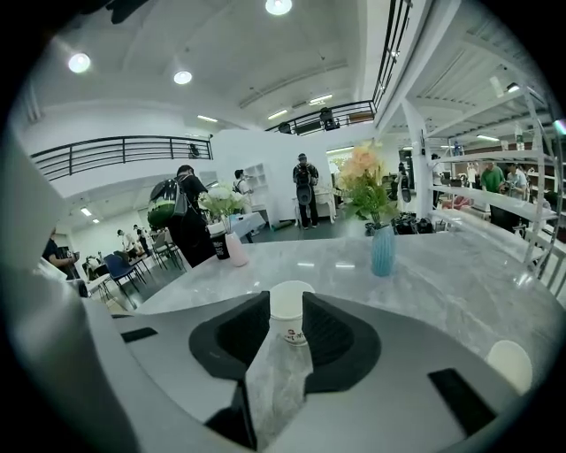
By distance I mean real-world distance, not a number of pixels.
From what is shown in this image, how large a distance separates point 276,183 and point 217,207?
3266 millimetres

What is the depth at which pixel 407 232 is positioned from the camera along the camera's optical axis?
1.690 meters

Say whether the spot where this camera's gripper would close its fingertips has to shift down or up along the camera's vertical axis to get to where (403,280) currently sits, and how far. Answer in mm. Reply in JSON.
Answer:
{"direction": "down", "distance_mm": 66}

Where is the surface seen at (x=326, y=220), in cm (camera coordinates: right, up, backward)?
(102.4, 21.5, -332.0)

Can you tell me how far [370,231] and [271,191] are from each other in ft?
8.516

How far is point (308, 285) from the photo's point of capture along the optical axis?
0.627ft

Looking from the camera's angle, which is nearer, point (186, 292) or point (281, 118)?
point (186, 292)

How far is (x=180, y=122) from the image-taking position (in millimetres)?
3091

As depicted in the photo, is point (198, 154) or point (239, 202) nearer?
point (239, 202)

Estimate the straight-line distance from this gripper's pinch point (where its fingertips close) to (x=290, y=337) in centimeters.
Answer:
11.8

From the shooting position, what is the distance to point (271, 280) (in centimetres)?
36.2

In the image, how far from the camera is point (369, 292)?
0.799 ft

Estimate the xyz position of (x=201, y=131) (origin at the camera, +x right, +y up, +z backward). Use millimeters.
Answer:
(-3186, 3653, -3819)

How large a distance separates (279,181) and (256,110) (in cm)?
417.5

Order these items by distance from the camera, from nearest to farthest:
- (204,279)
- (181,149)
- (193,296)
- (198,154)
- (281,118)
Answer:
(193,296), (204,279), (181,149), (198,154), (281,118)

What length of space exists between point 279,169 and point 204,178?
2595mm

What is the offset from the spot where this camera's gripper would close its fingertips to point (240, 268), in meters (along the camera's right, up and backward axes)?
(-0.158, -0.090, -0.353)

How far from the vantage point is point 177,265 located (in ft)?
8.233

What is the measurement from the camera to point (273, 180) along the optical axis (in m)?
3.487

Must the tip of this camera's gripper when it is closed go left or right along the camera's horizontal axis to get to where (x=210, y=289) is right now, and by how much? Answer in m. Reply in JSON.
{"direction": "left", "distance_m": 0.225}

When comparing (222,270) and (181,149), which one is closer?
(222,270)

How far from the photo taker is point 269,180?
3509 mm

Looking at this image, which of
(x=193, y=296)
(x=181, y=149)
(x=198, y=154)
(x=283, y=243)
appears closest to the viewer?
(x=193, y=296)

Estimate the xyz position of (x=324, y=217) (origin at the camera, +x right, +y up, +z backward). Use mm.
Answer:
(951, 303, -3306)

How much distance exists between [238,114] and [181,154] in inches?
122.72

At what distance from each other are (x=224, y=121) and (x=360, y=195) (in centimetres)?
641.6

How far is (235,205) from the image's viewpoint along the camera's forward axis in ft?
1.537
